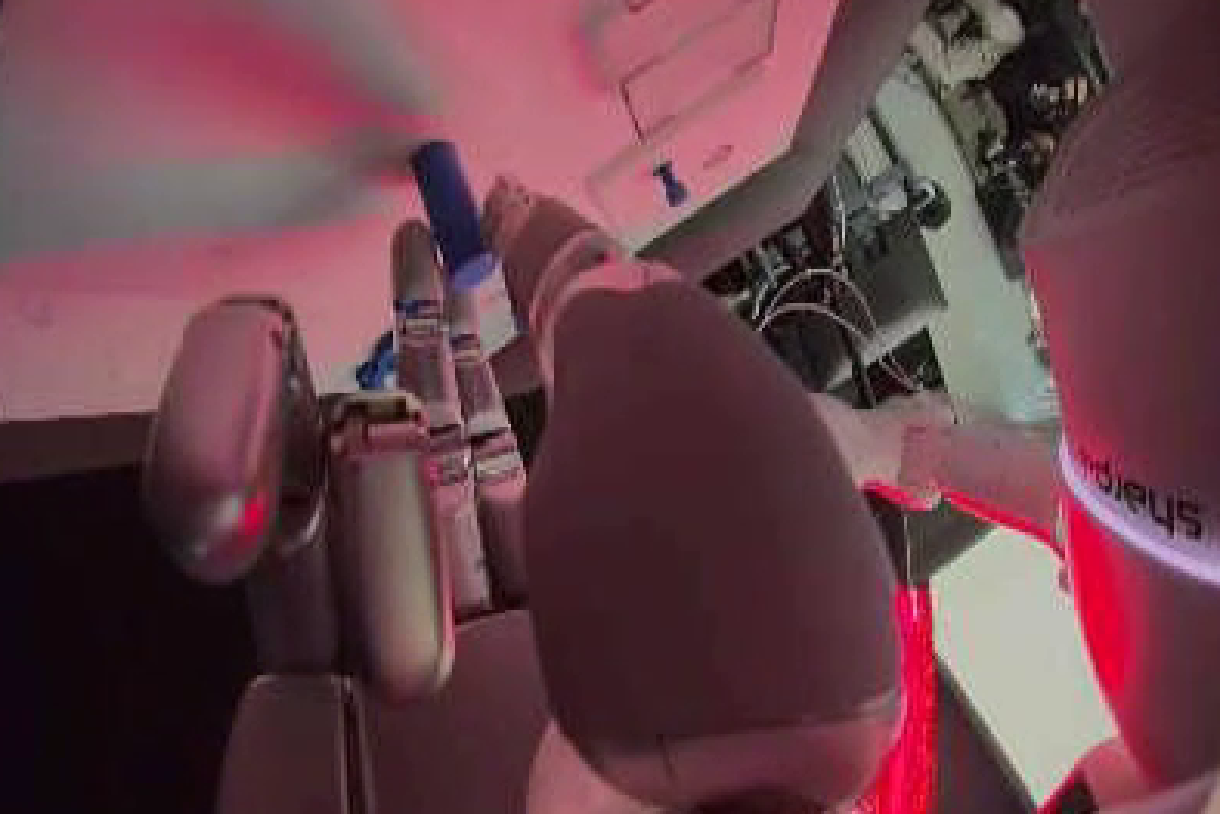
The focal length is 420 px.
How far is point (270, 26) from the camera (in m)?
0.07
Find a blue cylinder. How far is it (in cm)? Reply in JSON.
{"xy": [438, 168], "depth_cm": 12.6}
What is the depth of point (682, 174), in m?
0.26
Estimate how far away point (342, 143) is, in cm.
11.2
